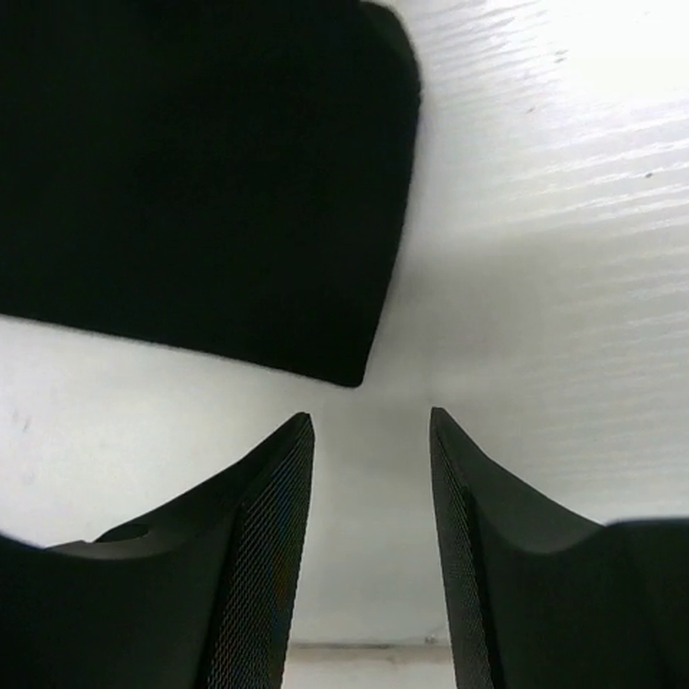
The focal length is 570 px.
The forward offset of the black fabric at (174, 172) from the gripper's fingertips along the gripper's pointing direction is 5.4 cm.
